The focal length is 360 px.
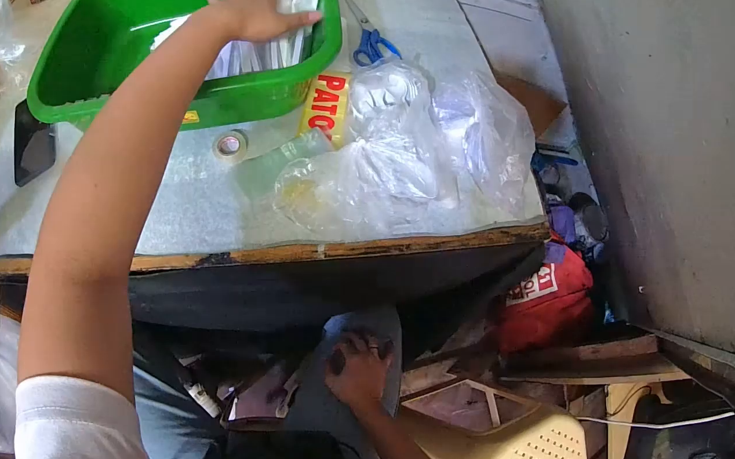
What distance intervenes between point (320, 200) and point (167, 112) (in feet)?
0.69

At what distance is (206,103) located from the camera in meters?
0.37

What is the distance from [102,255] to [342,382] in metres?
0.46

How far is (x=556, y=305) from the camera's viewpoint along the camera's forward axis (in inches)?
42.47

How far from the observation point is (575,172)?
1.43 meters

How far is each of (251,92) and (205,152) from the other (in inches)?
3.66

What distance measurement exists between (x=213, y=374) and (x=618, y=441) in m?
1.11

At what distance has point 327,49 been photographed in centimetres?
32.7

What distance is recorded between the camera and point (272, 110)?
405 millimetres

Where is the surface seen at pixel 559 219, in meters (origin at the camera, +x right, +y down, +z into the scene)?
(0.680, -0.038, 1.124)

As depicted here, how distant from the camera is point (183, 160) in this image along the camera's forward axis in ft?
1.29

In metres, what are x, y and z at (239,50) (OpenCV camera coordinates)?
(-0.145, -0.211, 0.359)

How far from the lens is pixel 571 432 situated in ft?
1.69

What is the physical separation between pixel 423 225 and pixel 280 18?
28.2cm

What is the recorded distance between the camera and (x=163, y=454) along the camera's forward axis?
0.39 metres

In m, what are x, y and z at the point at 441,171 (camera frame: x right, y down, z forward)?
(0.088, -0.069, 0.412)

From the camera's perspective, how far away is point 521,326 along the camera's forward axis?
110.9cm
